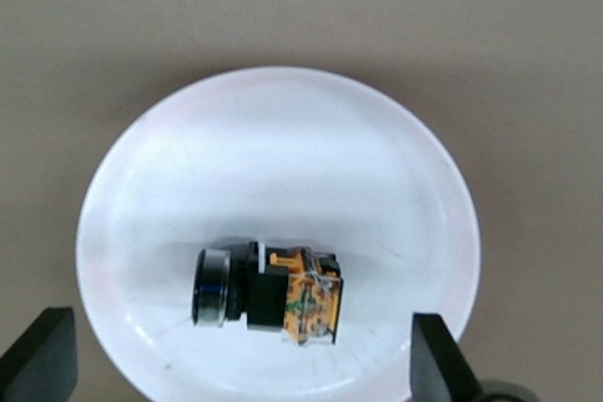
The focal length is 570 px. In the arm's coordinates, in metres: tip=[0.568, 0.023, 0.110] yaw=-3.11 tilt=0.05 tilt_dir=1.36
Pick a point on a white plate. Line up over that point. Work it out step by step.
White plate: at (274, 155)
Spot straight below the gripper: (263, 203)
Error right in the image ≈ 0.005 m
Error up in the image ≈ 0.023 m
Image right, in the arm's axes = (cos(yaw), sin(yaw)) = (cos(-3.11), sin(-3.11)) = (-1.000, -0.032)
Image up, in the arm's axes = (-sin(yaw), cos(yaw)) = (0.032, -1.000)
Move = error right × image right + error up × image up = 0.005 × (-1.000, -0.032) + 0.023 × (0.032, -1.000) = (-0.004, -0.023) m
New position = tip + move = (0.568, 0.023) + (-0.004, -0.023) = (0.564, 0.000) m
Distance to move = √((-0.004)² + (-0.023)²) = 0.023 m
Lined up already (within 0.02 m)? 0.023 ≥ 0.02, so no
